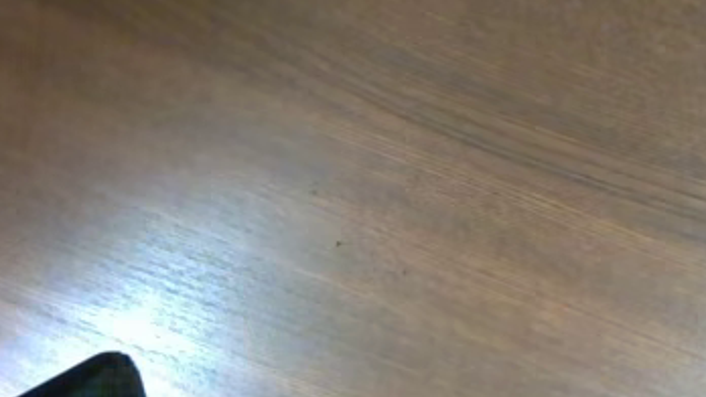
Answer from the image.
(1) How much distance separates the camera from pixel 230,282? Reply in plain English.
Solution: That's 0.425 m.
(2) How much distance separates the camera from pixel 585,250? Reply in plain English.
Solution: That's 0.345 m.
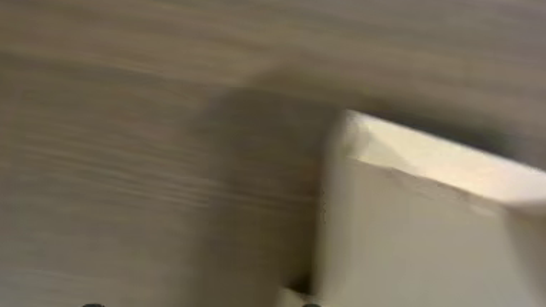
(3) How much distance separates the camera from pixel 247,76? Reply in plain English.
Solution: That's 0.408 m.
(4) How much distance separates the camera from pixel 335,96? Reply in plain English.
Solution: That's 0.420 m.
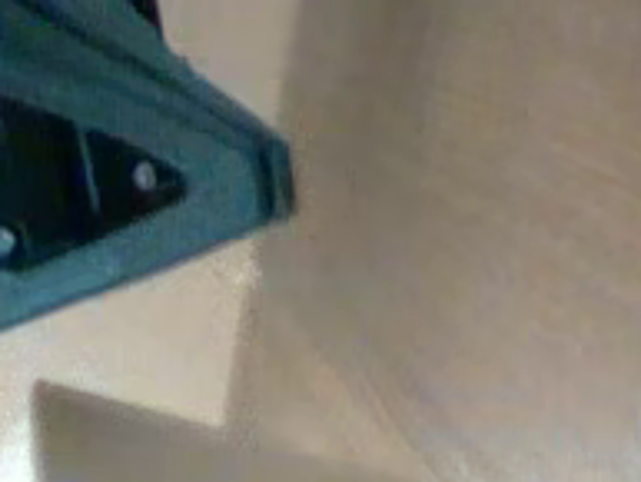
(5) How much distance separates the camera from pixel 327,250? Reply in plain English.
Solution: That's 0.802 m.
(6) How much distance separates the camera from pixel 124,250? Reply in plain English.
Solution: That's 0.215 m.
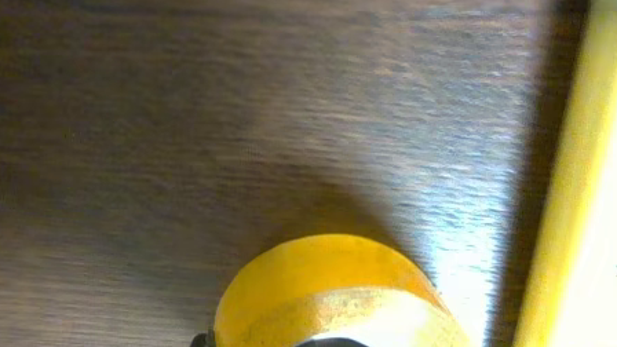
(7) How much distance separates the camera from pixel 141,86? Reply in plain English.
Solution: That's 0.084 m.
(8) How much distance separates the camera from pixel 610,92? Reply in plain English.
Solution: That's 0.075 m.
